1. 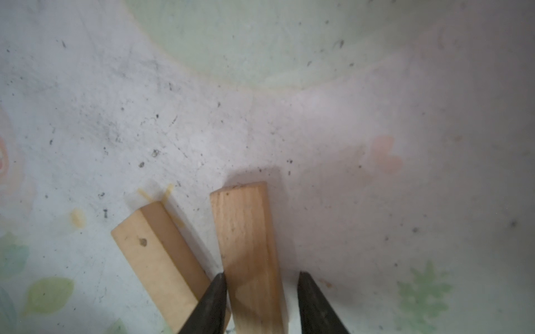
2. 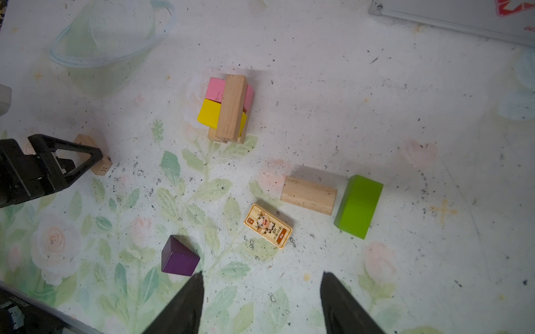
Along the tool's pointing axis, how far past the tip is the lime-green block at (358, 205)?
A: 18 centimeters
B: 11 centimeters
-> B
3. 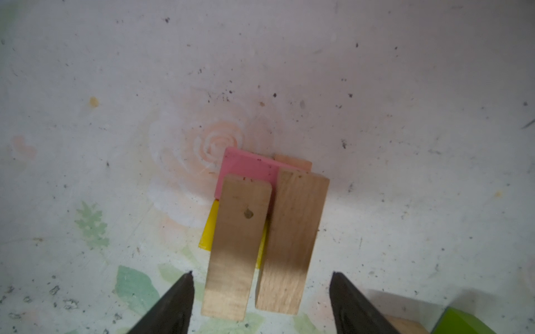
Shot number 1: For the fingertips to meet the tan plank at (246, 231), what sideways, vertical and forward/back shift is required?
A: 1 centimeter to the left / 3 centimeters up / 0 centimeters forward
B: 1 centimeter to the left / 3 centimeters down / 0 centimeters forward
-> A
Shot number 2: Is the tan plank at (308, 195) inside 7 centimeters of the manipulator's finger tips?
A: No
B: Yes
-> A
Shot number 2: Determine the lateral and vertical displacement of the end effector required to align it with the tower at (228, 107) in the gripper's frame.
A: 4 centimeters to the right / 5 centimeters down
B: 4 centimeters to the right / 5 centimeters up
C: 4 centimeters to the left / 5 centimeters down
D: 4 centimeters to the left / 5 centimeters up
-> D
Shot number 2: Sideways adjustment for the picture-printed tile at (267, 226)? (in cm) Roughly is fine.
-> 1 centimeter to the right
